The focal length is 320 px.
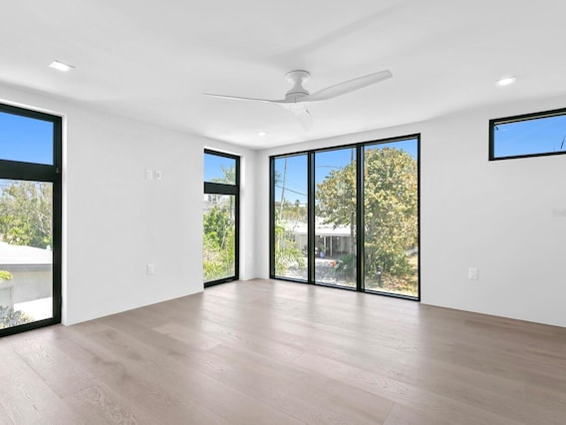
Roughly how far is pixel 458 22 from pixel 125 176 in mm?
3673

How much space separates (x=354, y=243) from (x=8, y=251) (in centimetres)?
431

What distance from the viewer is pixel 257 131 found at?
4.63m

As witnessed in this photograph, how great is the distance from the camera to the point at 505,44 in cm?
235

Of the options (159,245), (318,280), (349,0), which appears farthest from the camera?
(318,280)

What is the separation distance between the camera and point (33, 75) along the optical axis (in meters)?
2.71

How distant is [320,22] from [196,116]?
2.26 m

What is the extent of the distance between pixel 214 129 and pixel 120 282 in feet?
7.78

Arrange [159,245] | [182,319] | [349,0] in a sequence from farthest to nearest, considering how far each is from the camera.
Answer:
[159,245]
[182,319]
[349,0]

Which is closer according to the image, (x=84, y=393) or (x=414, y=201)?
(x=84, y=393)

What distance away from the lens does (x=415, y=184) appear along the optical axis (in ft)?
14.8

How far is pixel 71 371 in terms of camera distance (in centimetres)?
238

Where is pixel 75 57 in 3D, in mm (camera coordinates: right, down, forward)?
(-1603, -1194, 2409)

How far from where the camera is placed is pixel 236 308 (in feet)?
13.2

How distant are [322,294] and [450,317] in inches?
66.9

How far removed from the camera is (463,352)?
282cm

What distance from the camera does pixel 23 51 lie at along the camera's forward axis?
230cm

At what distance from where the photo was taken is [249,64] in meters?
2.55

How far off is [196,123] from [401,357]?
139 inches

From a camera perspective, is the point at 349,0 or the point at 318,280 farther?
the point at 318,280

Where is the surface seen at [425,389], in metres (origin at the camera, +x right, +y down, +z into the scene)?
(0.97, 1.21, 2.23)

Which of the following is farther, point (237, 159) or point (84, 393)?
point (237, 159)

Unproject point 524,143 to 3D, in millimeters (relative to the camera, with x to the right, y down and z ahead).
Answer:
(2709, -778, 3707)
